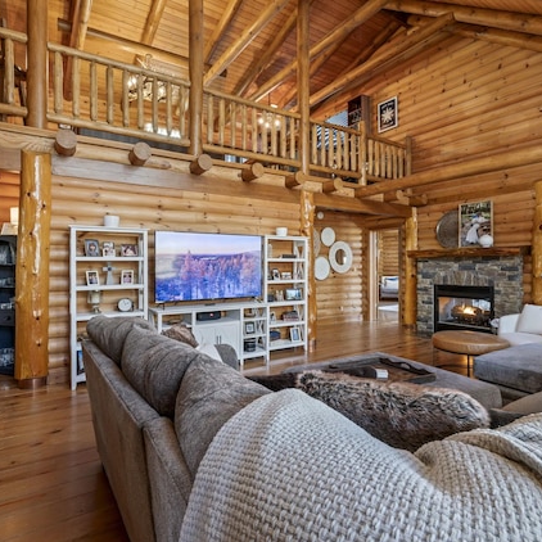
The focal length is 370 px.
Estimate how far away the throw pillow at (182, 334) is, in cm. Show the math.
Edge pixels: (162, 330), (198, 344)
Actual size ~ 24.5 cm
Apparent size = sqrt((198 - 162)**2 + (344 - 330)**2) = 39 px
Depth = focal length * actual size / apparent size = 370 * 24.5 / 39 = 232.4 cm
